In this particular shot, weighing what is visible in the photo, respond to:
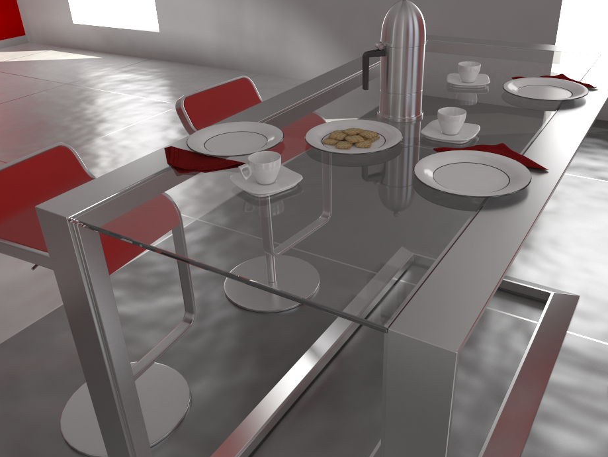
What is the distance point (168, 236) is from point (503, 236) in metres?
0.54

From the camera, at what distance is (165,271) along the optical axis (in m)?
2.71

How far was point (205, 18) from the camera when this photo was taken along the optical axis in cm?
583

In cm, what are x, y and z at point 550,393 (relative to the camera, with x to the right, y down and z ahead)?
(82, 55, 196)

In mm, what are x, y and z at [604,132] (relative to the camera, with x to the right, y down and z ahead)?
(2083, -663, 4018)

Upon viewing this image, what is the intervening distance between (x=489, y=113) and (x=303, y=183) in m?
0.59

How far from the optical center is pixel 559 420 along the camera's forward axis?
186 cm

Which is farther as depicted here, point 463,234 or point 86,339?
point 86,339

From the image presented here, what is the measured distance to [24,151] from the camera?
13.6 ft

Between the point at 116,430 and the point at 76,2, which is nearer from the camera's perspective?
the point at 116,430

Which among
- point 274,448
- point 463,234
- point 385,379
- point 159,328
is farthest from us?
point 159,328

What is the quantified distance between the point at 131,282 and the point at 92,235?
5.35ft

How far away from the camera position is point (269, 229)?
968 mm

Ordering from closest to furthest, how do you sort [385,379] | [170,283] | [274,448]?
[385,379]
[274,448]
[170,283]

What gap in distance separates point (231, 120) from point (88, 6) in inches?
257

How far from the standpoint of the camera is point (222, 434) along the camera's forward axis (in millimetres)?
1873

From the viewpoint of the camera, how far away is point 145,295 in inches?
101

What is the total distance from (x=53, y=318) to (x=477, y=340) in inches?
67.0

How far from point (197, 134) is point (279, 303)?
123cm

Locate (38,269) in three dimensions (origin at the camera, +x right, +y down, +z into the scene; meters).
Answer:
(-1.24, 0.19, 2.77)

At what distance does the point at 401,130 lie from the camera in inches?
53.3

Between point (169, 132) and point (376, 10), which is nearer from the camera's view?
point (169, 132)

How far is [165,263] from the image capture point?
2.78m
